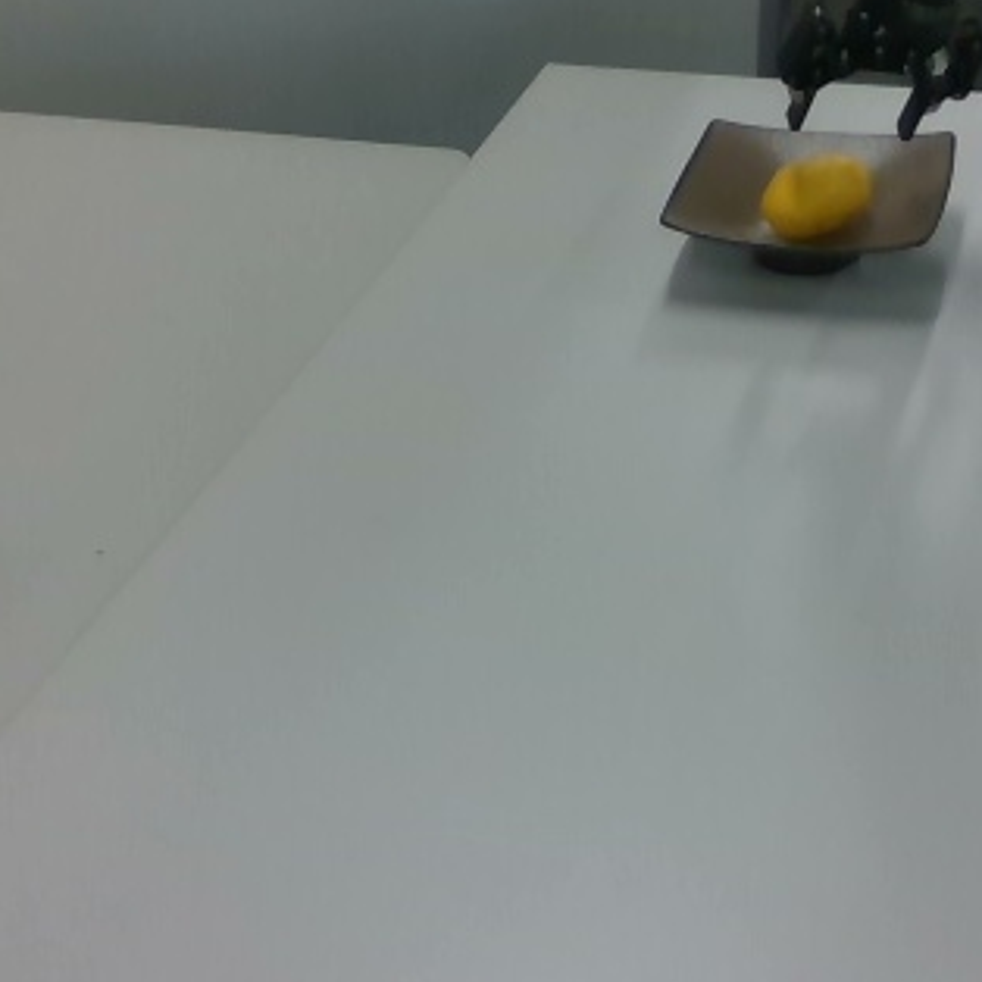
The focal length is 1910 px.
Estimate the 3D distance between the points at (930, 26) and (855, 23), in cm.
5.7
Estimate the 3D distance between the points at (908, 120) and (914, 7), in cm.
14.4
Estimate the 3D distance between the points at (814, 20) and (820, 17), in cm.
0.5
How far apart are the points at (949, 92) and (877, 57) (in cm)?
8.5
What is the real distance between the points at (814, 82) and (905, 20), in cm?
9.1
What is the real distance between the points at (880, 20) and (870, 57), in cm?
4.0
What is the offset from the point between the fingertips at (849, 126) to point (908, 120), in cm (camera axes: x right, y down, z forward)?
4.6, -0.4, -0.3
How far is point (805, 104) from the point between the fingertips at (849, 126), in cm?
5.5
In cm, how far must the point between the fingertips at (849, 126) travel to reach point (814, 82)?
7.0
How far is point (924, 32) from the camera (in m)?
1.390
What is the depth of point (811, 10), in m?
1.418
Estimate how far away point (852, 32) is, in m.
1.418
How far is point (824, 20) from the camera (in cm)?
140.8
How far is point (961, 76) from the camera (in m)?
1.460
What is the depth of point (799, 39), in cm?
143.2
